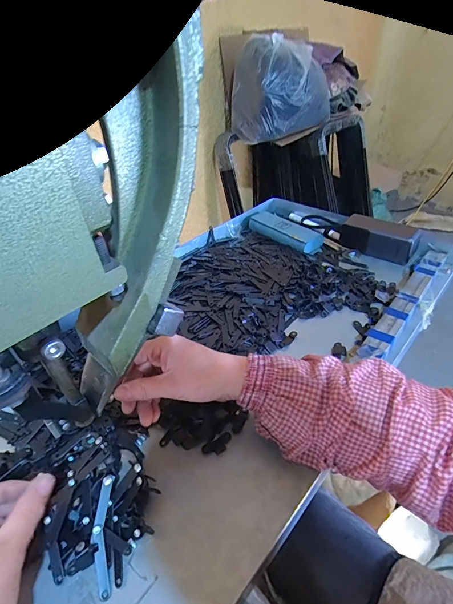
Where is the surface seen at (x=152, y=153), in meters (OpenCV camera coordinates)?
(-0.046, -0.093, 0.210)

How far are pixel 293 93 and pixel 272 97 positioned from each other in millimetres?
73

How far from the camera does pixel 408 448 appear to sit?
0.956ft

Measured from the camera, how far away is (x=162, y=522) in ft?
1.006

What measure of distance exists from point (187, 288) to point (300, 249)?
0.231 m

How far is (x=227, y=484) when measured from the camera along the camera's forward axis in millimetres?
325

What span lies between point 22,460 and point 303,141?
4.783 feet

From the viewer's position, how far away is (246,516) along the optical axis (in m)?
0.302

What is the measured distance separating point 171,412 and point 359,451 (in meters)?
0.205

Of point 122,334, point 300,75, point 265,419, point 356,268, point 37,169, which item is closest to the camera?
point 37,169

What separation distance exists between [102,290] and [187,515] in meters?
0.238

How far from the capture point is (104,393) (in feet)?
0.856

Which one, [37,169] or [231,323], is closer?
[37,169]

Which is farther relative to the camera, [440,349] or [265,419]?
[440,349]

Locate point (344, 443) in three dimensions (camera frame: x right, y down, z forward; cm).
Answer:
(11.1, 13.2, 31.3)

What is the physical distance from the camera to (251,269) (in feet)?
1.909

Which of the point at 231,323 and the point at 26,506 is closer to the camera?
the point at 26,506

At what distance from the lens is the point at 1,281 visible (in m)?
0.152

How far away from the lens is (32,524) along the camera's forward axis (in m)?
0.246

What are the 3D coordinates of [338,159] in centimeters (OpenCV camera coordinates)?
(56.5, -72.1, 169.1)

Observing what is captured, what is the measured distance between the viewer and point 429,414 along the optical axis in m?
0.297

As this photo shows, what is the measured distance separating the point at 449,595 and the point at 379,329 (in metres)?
0.311

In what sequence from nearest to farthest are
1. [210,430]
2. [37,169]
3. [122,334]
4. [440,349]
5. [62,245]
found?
1. [37,169]
2. [62,245]
3. [122,334]
4. [210,430]
5. [440,349]
